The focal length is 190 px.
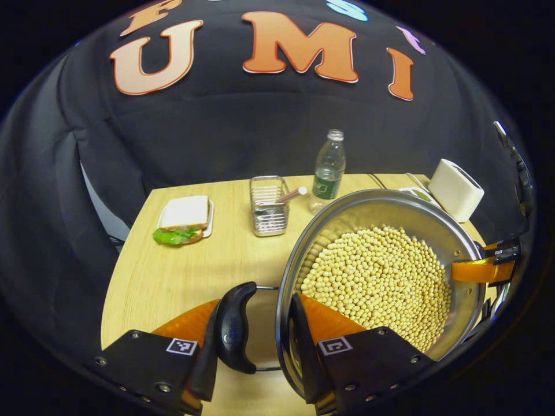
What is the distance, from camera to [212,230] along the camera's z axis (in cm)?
39.8

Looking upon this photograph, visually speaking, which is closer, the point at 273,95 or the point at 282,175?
the point at 273,95

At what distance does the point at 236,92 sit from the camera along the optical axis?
433 millimetres

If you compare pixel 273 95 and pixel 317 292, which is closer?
pixel 317 292

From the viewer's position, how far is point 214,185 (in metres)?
0.55

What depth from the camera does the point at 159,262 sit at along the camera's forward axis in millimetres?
313

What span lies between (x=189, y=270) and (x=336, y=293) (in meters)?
0.28

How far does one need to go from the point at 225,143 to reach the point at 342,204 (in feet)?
1.66

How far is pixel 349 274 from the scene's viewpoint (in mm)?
184

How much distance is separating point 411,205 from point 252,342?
309mm

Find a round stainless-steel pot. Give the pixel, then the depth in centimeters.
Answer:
(387, 213), 20.8 centimeters

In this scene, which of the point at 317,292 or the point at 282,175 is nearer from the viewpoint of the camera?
the point at 317,292

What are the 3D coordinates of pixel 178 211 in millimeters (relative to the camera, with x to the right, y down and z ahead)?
(-222, 9, 375)

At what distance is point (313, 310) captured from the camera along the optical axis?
0.354ft

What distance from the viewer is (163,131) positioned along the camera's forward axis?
486 millimetres

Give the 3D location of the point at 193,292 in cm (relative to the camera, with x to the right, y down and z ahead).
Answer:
(-14.6, 17.2, 27.4)

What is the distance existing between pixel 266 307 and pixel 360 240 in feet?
0.61

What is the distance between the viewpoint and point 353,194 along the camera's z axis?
0.19m
